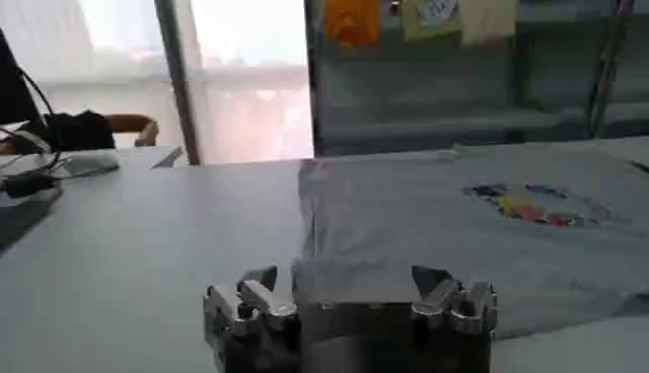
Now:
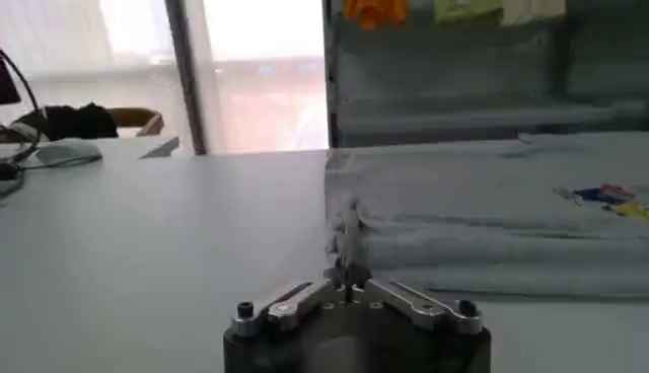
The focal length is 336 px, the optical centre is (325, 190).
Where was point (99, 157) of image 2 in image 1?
[117, 167]
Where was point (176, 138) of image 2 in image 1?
[179, 149]
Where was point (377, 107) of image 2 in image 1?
[356, 115]
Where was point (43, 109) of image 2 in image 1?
[42, 117]
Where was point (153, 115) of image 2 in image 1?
[149, 121]
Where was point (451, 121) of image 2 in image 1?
[420, 128]
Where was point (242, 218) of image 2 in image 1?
[243, 217]
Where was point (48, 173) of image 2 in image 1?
[77, 183]
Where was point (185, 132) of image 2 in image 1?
[178, 137]
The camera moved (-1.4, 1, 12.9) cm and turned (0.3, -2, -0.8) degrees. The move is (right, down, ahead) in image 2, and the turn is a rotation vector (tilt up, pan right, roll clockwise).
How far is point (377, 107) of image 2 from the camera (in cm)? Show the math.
Same point in image 1: (356, 115)
Lens distortion: small
Corrected for the turn = (356, 115) rotated by (-0.3, 2, 0.8) degrees = (369, 117)
Parallax in y = 117 - 107 = 10 px
Pixels from centre = 117 - 190 = -73 px
Depth = (focal length * move down - pixels from centre * move ahead) / parallax = (336 * 1 - (-73) * 12.9) / 10 = (336 - (-941.7)) / 10 = 1277.7 / 10 = 127.8 cm
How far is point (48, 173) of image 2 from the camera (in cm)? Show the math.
Same point in image 1: (77, 183)
Lens distortion: small
Corrected for the turn = (77, 183) rotated by (-0.3, 2, 0.8) degrees = (95, 182)
Parallax in x = 95 - 48 = 47 px
Pixels from centre = 95 - 325 = -230 px
Depth = (focal length * move right - pixels from centre * move ahead) / parallax = (336 * (-1.4) - (-230) * 12.9) / 47 = (-470.4 - (-2967)) / 47 = 2496.6 / 47 = 53.1 cm
